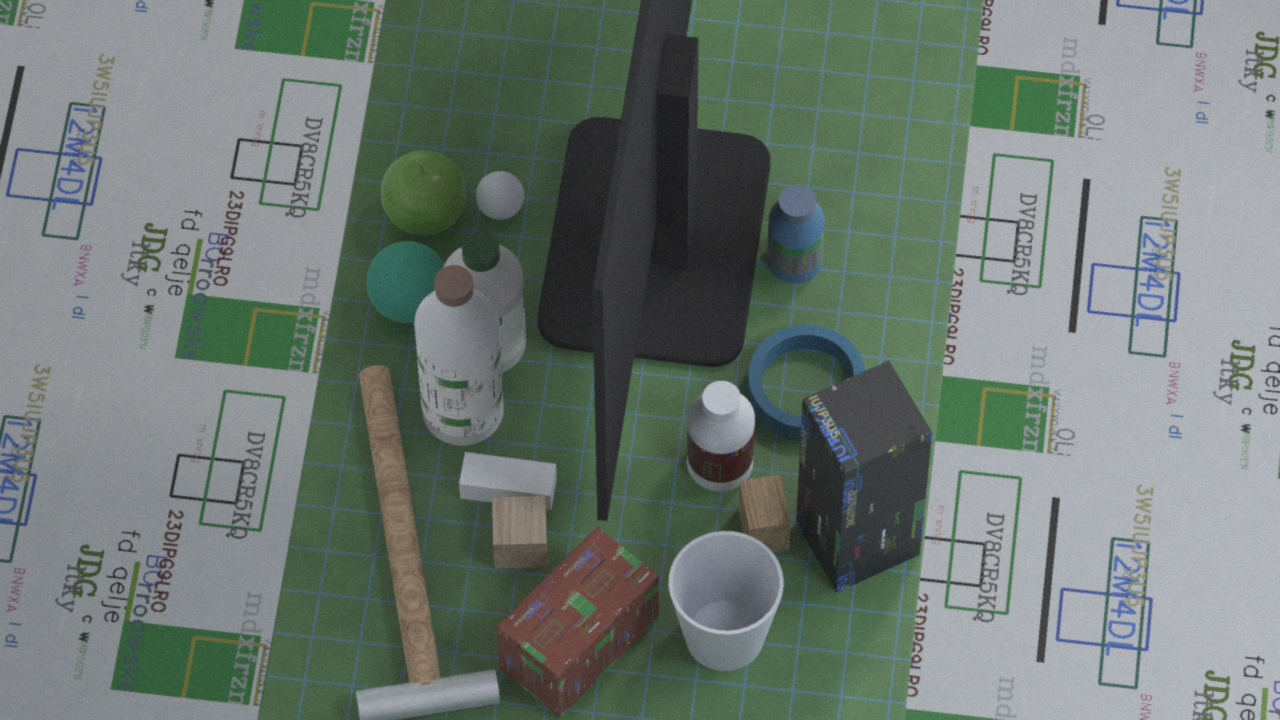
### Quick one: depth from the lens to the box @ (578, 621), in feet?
12.9 feet

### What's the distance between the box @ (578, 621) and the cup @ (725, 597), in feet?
0.5 feet

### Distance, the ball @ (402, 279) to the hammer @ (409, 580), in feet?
0.8 feet

